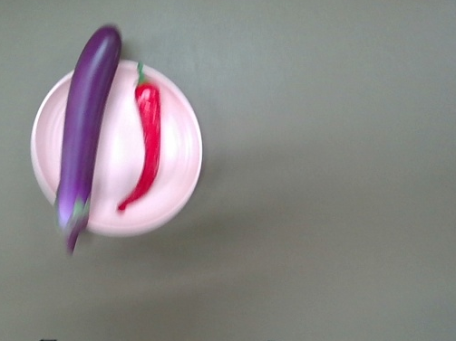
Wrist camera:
distance camera to the red chili pepper at (148,97) (m) = 0.395
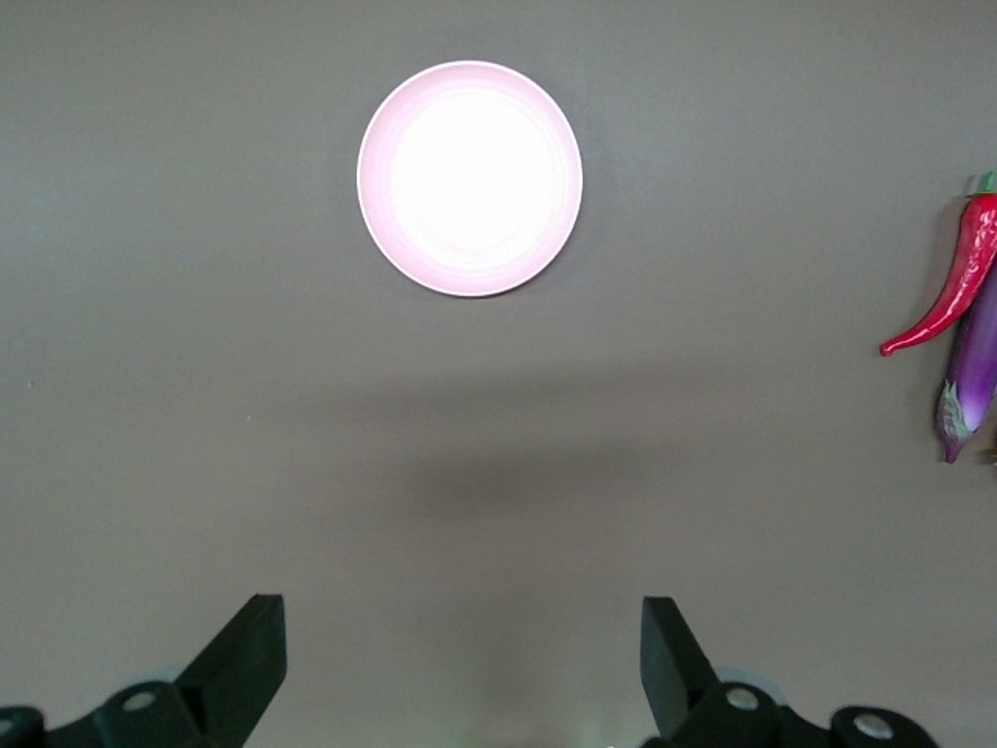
distance camera to the purple eggplant at (968,393) (m) = 0.543
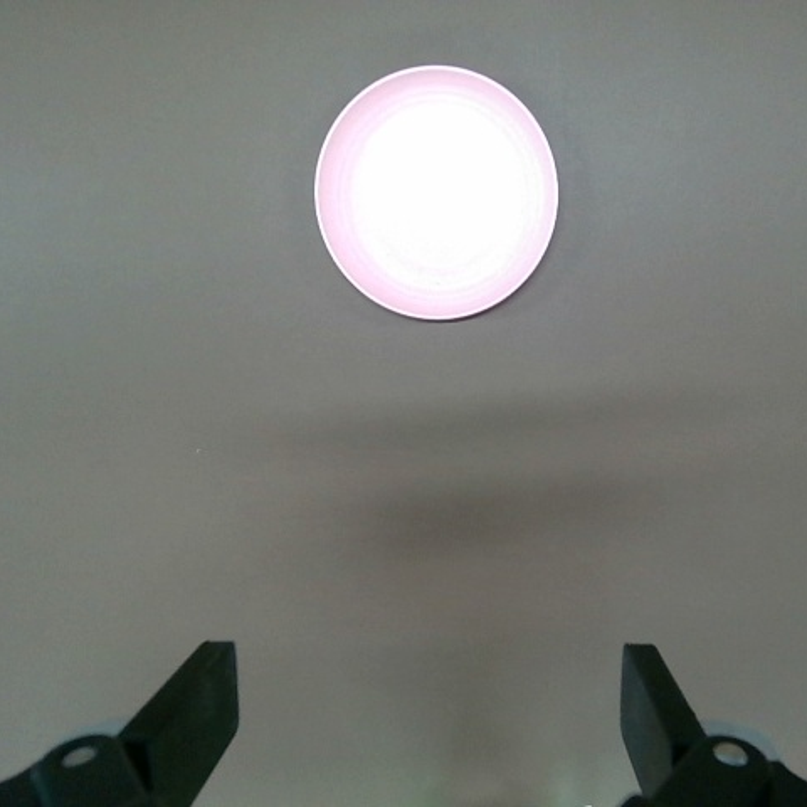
distance camera to the pink plate at (436,180) (m) = 0.535
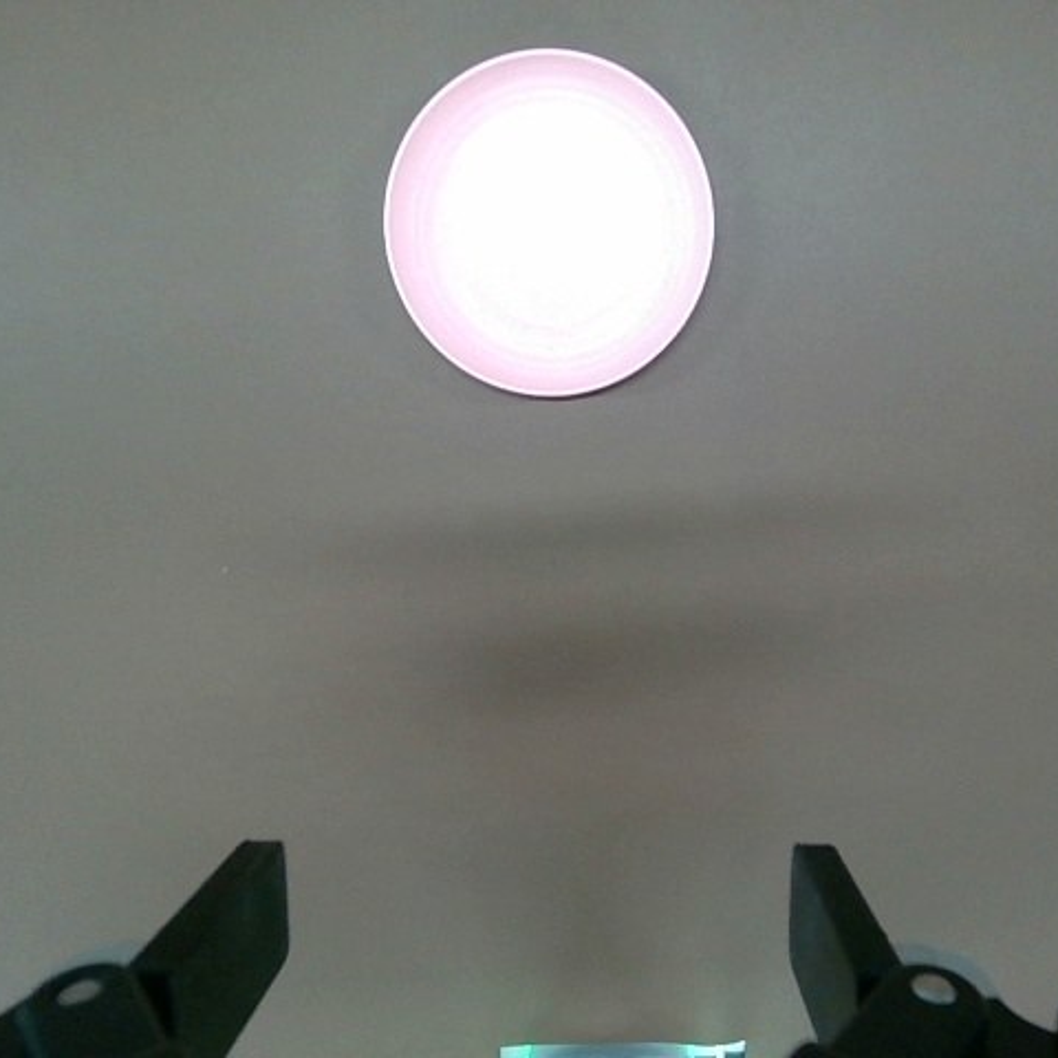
distance camera to the pink plate at (547,210) (m) = 0.518
